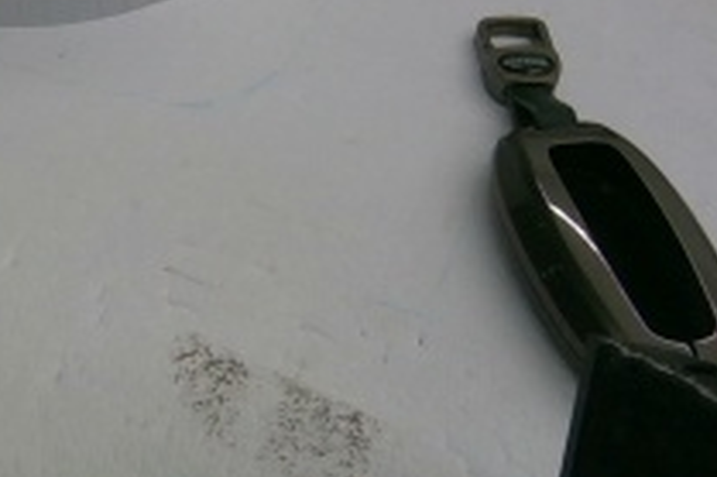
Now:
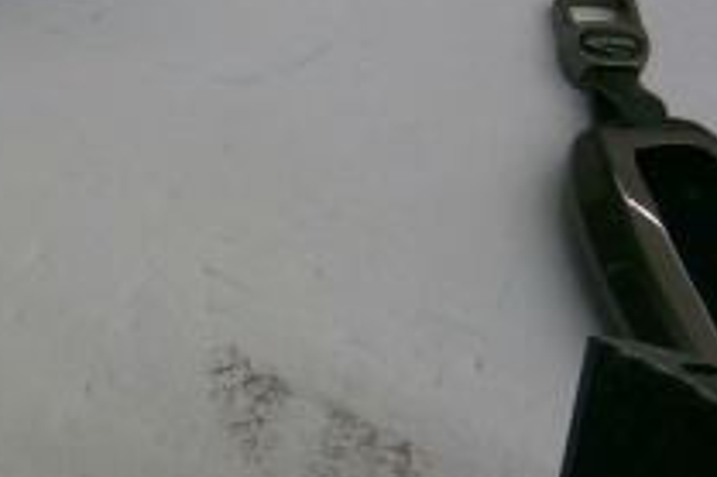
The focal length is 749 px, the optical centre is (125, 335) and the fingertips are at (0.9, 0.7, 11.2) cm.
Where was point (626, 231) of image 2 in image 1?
[552, 234]
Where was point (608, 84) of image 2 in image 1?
[525, 96]
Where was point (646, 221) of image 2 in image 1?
[565, 221]
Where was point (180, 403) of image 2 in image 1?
[145, 386]
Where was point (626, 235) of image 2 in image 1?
[552, 237]
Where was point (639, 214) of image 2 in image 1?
[560, 218]
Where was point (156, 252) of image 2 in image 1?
[120, 255]
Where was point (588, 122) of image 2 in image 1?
[508, 128]
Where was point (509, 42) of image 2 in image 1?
[437, 66]
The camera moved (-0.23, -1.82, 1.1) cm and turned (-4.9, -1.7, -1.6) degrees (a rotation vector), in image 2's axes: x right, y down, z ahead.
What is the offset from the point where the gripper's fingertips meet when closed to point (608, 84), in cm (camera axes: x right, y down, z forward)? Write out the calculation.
Same point in image 1: (525, 96)
Lens distortion: small
Corrected for the turn = (525, 96) rotated by (4.9, 1.7, 1.6) degrees = (575, 31)
Disparity in y = 31 − 84 = -53 px
Pixels from centre = 31 − 335 = -304 px
Depth = (focal length × move down − pixels from centre × move ahead) / disparity = (749 × (-1.82) − (-304) × 1.1) / (-53) = (-1363.18 − (-334.4)) / (-53) = -1028.78 / (-53) = 19.4 cm
Right of the camera ≈ 12.7 cm
Down from the camera ≈ -6.6 cm
From the fingertips = (right, down, depth) − fingertips = (12.7, -6.6, 19.4) − (0.9, 0.7, 11.2) = (11.8, -7.3, 8.2) cm
Between the fingers? no
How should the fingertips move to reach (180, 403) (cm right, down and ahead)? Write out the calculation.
Same point in image 1: (145, 386)
Lens distortion: small
Corrected for the turn = (145, 386) rotated by (4.9, 1.7, 1.6) degrees = (167, 323)
Disparity in y = 323 − 403 = -80 px
Pixels from centre = 323 − 335 = -12 px
Depth = (focal length × move down − pixels from centre × move ahead) / disparity = (749 × (-1.82) − (-12) × 1.1) / (-80) = (-1363.18 − (-13.2)) / (-80) = -1349.98 / (-80) = 16.9 cm
Right of the camera = (x − centre x) × depth / focal length = (180 − 125) × 16.9 / 749 = 1.2 cm
Down from the camera = (y − centre y) × depth / focal length = (403 − 335) × 16.9 / 749 = 1.5 cm
From the fingertips = (right, down, depth) − fingertips = (1.2, 1.5, 16.9) − (0.9, 0.7, 11.2) = (0.3, 0.8, 5.7) cm
Between the fingers? no
